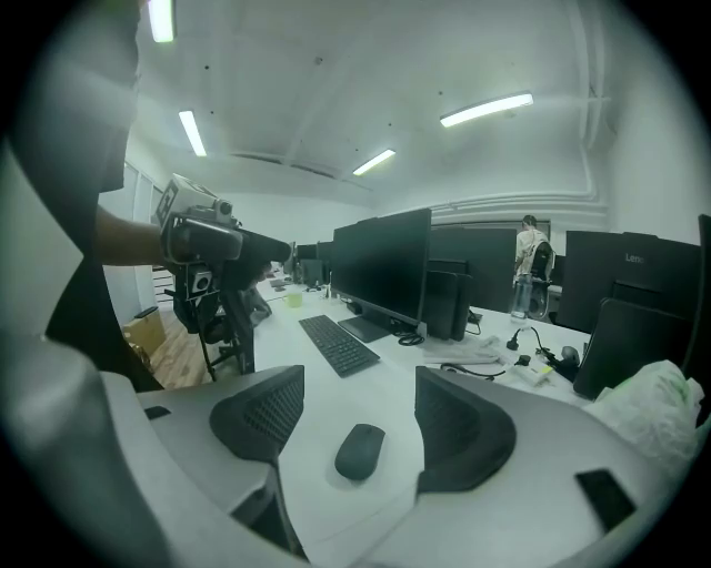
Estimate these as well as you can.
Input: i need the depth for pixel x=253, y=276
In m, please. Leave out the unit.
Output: 0.210
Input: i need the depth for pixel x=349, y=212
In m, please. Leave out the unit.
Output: 4.473
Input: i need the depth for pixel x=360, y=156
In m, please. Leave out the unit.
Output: 3.399
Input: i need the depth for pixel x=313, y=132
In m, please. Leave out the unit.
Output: 2.556
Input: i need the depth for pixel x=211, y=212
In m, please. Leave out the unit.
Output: 0.170
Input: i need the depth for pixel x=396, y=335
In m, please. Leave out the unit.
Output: 0.630
